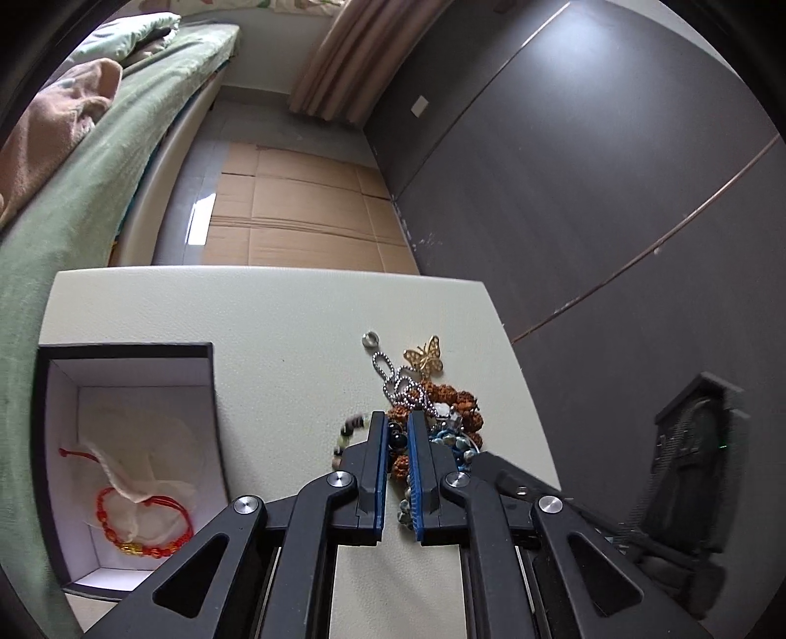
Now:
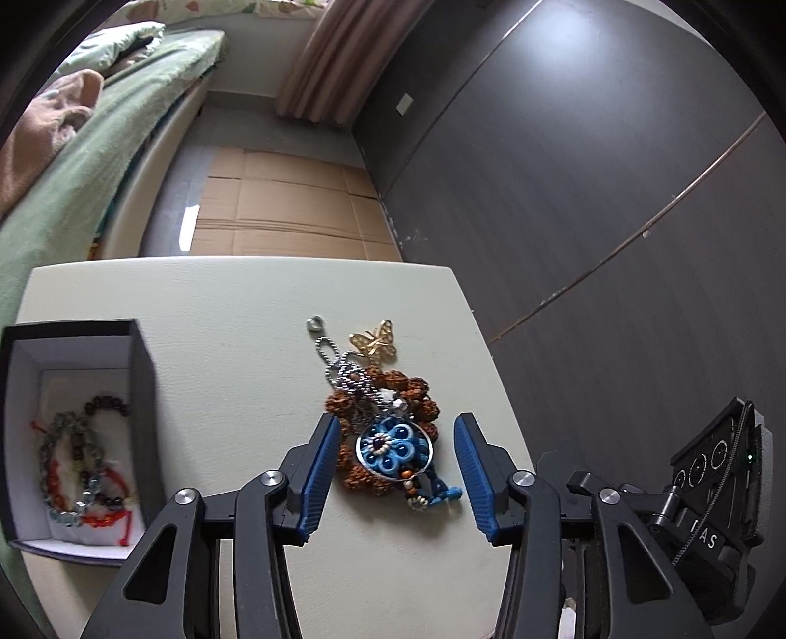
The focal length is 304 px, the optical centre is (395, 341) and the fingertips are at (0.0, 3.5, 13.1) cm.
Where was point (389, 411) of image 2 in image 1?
[444, 423]
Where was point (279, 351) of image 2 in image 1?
[336, 366]
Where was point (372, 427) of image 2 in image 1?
[429, 439]
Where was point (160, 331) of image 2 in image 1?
[216, 346]
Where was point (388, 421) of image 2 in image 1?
[444, 433]
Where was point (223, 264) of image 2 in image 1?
[273, 277]
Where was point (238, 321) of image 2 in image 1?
[294, 336]
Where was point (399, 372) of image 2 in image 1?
[449, 386]
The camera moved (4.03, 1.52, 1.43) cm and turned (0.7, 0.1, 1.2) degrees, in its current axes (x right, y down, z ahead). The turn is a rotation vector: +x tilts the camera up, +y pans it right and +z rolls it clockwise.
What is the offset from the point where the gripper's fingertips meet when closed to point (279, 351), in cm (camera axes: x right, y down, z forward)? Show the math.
In image 1: (336, 366)
Lens distortion: too large to triangulate
Depth by eye ≈ 20.1 cm
Right of the camera ≈ -8.1 cm
Down from the camera ≈ 0.7 cm
Offset = (right, down, depth) − fingertips = (-8.1, 0.7, 20.1) − (0.0, 3.5, 13.1) = (-8.1, -2.8, 7.0) cm
If I closed now, would that point be between the fingertips? no
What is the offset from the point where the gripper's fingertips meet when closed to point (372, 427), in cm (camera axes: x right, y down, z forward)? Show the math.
In image 1: (429, 439)
Lens distortion: small
Without the rotation = (429, 439) rotated by (-0.7, -0.1, -1.2) degrees = (431, 442)
Disparity in x = 431 − 372 = 59 px
Pixels from centre = 431 − 395 = 36 px
Depth = (focal length × move right − pixels from centre × move ahead) ÷ disparity = (304 × 4.03 − 36 × 1.43) ÷ 59 = (1225.12 − 51.48) ÷ 59 = 1173.64 ÷ 59 = 19.9 cm
Right of the camera = (x − centre x) × depth ÷ focal length = (372 − 395) × 19.9 ÷ 304 = -1.5 cm
Down from the camera = (y − centre y) × depth ÷ focal length = (427 − 341) × 19.9 ÷ 304 = 5.6 cm
Offset = (right, down, depth) − fingertips = (-1.5, 5.6, 19.9) − (0.0, 3.5, 13.1) = (-1.5, 2.1, 6.8) cm
If I closed now, would that point be between the fingertips? no
